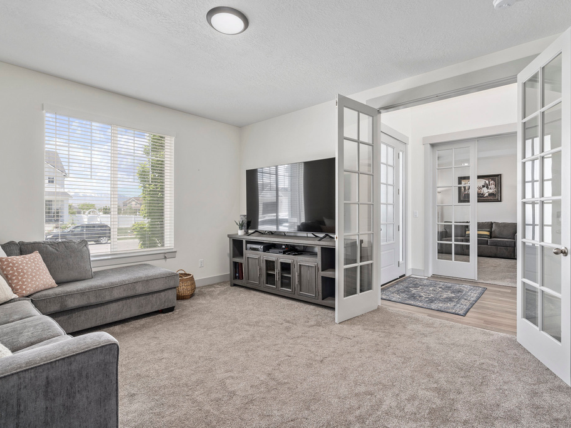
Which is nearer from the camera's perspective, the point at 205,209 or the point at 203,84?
the point at 203,84

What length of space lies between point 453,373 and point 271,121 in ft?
12.9

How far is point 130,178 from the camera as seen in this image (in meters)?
3.88

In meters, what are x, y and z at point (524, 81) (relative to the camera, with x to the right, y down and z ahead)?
(1.96, -1.08, 2.38)

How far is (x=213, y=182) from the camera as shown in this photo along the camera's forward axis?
473 cm

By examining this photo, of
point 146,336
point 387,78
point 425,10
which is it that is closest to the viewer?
point 425,10

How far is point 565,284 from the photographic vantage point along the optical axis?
1.84 metres

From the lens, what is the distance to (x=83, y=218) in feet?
11.5

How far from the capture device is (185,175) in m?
4.37

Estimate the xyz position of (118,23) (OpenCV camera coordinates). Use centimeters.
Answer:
(-126, -144, 233)

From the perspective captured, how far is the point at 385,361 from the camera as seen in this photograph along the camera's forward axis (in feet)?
7.09

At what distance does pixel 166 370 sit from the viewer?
2132mm

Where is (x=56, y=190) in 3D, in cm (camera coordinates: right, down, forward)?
(-243, -25, 331)

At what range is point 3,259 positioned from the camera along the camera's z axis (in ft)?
8.31

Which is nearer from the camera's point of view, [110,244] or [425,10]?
[425,10]

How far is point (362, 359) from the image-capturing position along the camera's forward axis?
2.21m

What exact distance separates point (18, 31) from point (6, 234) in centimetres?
180

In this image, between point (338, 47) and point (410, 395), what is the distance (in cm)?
272

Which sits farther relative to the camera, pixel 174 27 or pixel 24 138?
pixel 24 138

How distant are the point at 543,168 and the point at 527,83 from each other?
775 millimetres

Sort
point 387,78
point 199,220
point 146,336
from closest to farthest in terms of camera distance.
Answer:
1. point 146,336
2. point 387,78
3. point 199,220

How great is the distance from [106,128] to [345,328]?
11.5 feet

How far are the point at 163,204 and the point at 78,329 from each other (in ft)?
6.11
